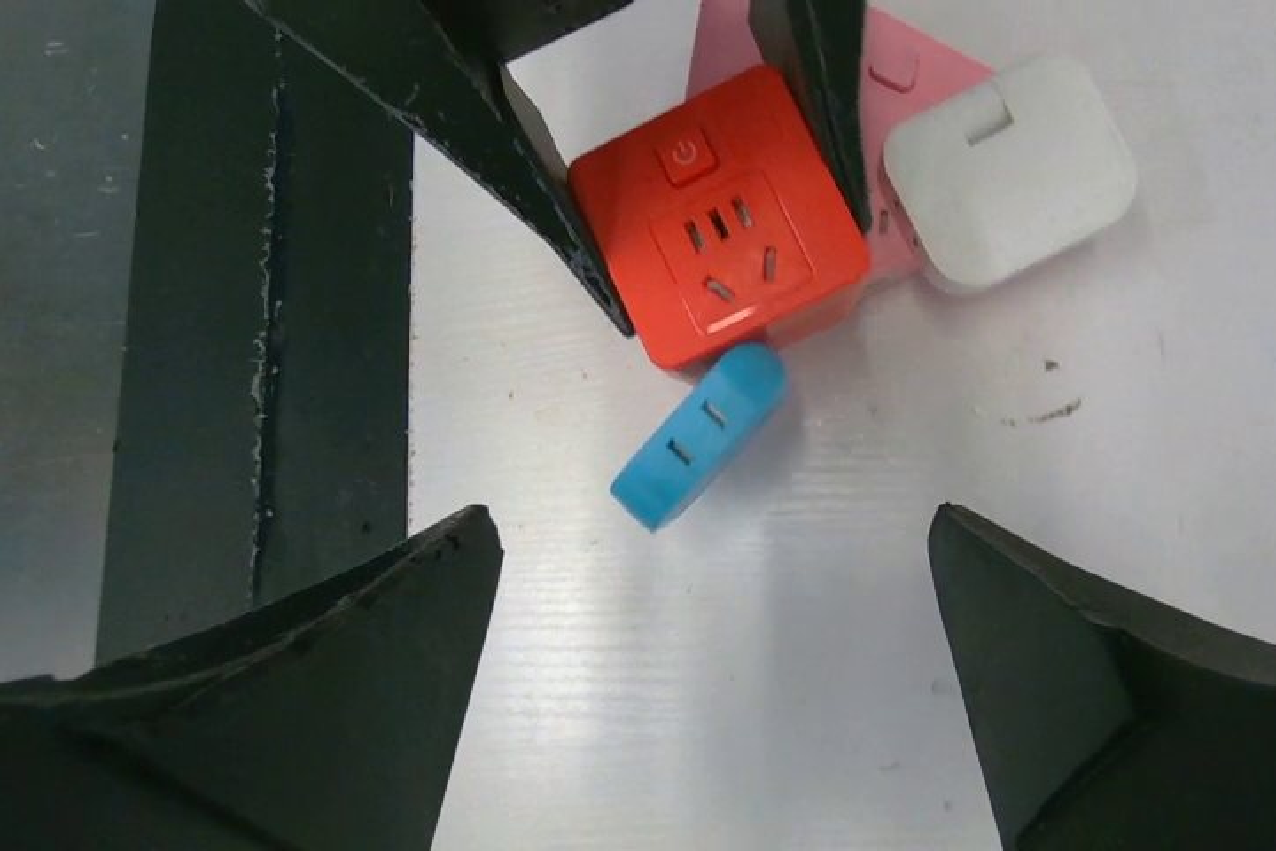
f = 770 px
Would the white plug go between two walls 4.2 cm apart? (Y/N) N.
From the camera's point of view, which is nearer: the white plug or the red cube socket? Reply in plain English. Of the white plug and the red cube socket, the one in front from the camera's view is the red cube socket.
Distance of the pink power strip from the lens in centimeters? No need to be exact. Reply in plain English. The depth of the pink power strip is 24 cm.
